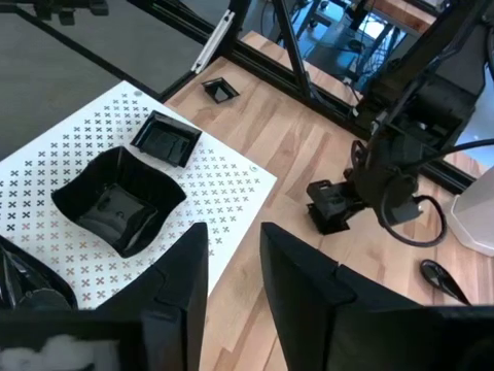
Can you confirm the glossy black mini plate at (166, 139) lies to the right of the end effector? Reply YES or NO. NO.
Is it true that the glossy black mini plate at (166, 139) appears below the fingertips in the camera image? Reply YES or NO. NO.
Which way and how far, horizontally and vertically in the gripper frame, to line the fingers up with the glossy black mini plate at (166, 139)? Left: 6.0 centimeters, then down: 3.1 centimeters.
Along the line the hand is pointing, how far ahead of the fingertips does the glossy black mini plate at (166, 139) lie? 27.2 centimeters.
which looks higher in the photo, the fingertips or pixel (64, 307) The fingertips.
